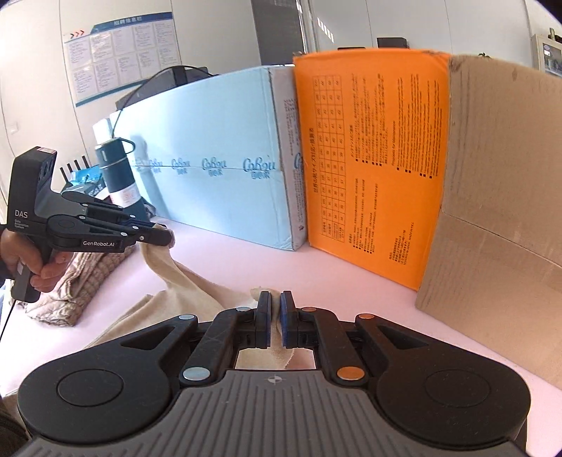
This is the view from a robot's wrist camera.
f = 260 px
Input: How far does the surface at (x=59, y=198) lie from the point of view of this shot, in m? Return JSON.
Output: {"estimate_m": 0.228}
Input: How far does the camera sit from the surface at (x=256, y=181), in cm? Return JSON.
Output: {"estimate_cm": 37.9}
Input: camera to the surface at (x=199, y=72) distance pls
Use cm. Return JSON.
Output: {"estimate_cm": 46.4}
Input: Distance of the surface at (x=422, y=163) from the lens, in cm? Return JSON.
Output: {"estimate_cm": 23.5}
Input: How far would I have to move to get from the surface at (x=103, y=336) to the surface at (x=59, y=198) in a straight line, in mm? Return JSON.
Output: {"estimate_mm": 206}
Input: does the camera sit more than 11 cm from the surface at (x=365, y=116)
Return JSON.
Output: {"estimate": true}
